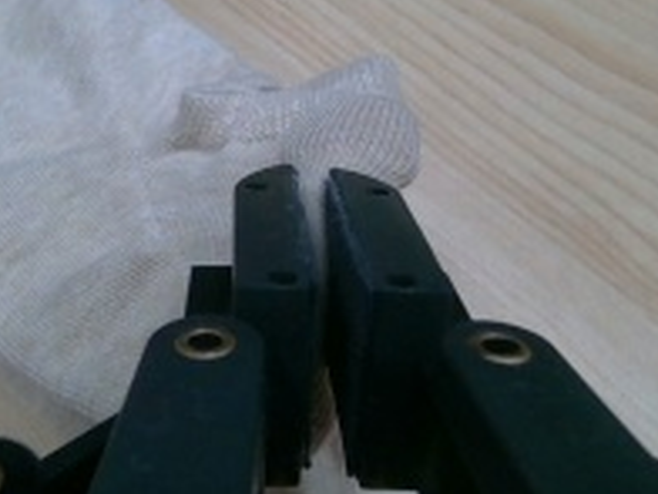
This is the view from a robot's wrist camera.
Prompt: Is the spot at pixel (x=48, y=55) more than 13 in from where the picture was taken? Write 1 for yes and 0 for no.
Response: 0

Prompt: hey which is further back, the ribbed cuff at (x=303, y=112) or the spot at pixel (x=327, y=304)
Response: ribbed cuff at (x=303, y=112)

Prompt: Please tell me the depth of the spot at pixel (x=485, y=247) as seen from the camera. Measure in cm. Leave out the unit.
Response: 17.8

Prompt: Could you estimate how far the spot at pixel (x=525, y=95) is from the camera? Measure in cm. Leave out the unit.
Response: 20.8

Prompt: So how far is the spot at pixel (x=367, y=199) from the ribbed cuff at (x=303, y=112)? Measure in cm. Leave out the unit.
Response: 3.2

